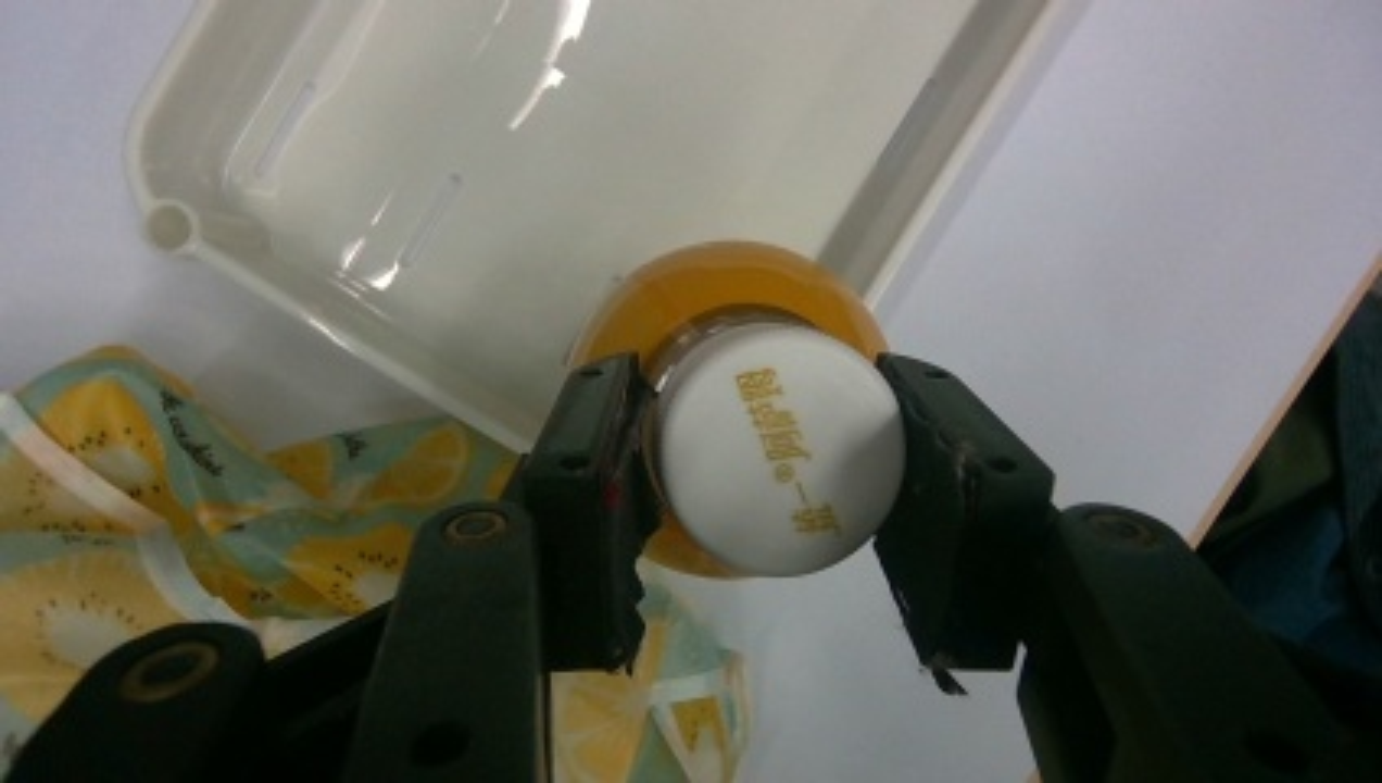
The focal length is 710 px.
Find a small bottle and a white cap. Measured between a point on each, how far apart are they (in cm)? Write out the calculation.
Small bottle: at (764, 481), depth ≈ 9.0 cm
White cap: at (780, 419), depth ≈ 8.9 cm
Difference in the image plane ≈ 0.8 cm
Depth difference = 9.0 − 8.9 = 0.1 cm
Distance = √(difference in the image plane² + depth difference²) = √(0.8² + 0.1²) = 0.8 cm
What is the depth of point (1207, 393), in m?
0.26
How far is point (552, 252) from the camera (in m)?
0.24
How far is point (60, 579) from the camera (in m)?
0.16
